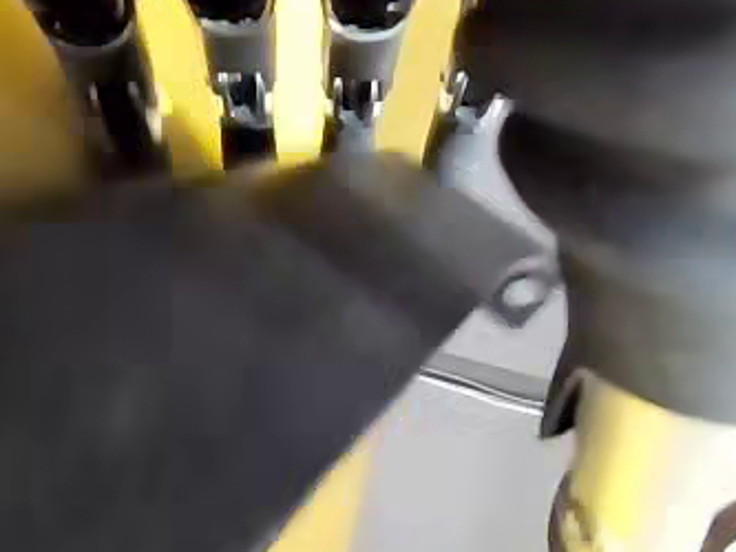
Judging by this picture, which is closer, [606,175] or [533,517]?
[606,175]

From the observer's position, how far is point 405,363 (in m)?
0.10

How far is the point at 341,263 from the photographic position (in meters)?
0.11

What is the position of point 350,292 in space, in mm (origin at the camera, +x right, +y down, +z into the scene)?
(-3, 3, 102)

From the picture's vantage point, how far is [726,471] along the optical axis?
0.15 metres

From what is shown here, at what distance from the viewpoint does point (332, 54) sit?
0.564 ft

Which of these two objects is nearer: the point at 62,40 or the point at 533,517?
the point at 62,40

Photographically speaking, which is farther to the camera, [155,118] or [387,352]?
[155,118]

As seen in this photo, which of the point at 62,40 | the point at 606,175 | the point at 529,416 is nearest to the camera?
the point at 606,175

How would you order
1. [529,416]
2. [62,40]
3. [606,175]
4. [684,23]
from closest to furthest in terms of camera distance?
[684,23]
[606,175]
[62,40]
[529,416]

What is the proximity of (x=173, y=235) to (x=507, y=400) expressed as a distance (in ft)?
2.08

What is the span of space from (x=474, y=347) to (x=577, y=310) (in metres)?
0.57

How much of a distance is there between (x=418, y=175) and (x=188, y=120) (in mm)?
80

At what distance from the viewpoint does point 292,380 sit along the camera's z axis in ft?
0.31

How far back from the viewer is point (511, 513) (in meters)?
0.72

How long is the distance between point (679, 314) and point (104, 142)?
0.392ft

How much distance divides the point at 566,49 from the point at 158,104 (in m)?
0.11

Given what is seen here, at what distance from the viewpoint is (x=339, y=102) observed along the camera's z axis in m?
0.18

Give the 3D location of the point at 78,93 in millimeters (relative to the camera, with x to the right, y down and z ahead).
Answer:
(-62, -39, 146)

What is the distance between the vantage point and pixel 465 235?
0.12 metres

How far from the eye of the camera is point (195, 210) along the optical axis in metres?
0.11

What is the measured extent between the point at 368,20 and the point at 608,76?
8.9 centimetres

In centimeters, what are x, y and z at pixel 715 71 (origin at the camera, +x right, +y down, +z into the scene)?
(3.2, -1.9, 6.6)
